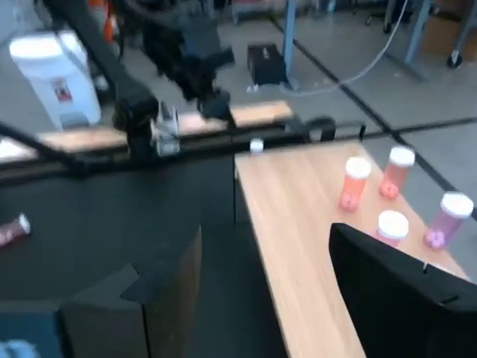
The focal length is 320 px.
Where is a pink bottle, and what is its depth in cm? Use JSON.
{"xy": [456, 204], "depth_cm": 31.1}
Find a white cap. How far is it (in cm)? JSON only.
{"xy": [393, 220], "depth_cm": 30.0}
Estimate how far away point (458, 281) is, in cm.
6.4
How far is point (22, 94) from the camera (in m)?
2.828
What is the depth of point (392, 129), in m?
2.278
